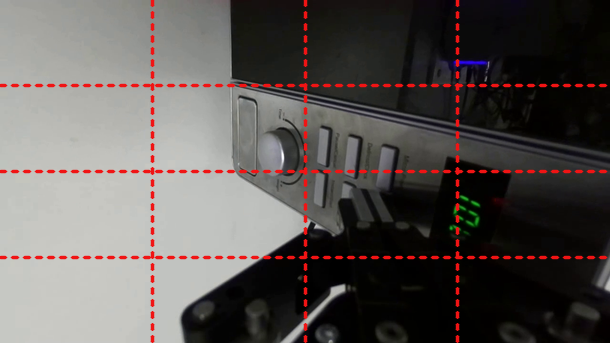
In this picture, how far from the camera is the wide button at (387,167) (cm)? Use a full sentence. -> The estimated depth of the wide button at (387,167) from the camera is 15.9 cm.
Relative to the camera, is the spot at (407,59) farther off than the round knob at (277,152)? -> nope
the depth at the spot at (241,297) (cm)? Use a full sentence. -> The spot at (241,297) has a depth from the camera of 9.2 cm.
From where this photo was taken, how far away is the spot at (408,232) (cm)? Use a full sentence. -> The spot at (408,232) appears at a camera distance of 12.3 cm.
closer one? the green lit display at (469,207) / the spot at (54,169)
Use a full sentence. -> Of the two, the green lit display at (469,207) and the spot at (54,169), the one nearest the camera is the green lit display at (469,207).
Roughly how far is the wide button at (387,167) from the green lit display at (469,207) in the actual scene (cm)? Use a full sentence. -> Going straight from the wide button at (387,167) to the green lit display at (469,207) covers 4.1 cm.
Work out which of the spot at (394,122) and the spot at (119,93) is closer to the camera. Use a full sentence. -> Of the spot at (394,122) and the spot at (119,93), the lower depth value goes to the spot at (394,122).
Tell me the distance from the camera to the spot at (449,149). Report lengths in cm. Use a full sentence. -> The z-distance from the camera to the spot at (449,149) is 13.5 cm.
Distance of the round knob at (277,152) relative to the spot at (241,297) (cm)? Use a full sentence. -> The round knob at (277,152) lies at a distance from the spot at (241,297) of about 12.7 cm.
